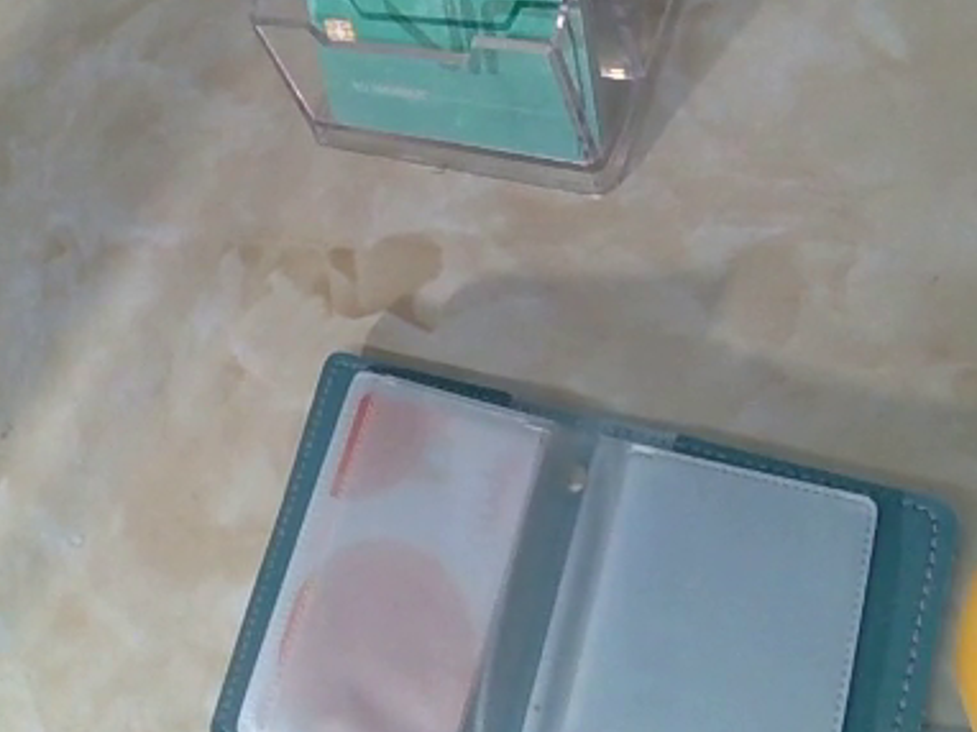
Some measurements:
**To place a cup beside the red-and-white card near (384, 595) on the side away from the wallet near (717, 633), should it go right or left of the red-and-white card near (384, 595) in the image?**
left

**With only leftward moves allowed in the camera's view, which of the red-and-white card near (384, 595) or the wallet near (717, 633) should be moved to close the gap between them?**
the wallet

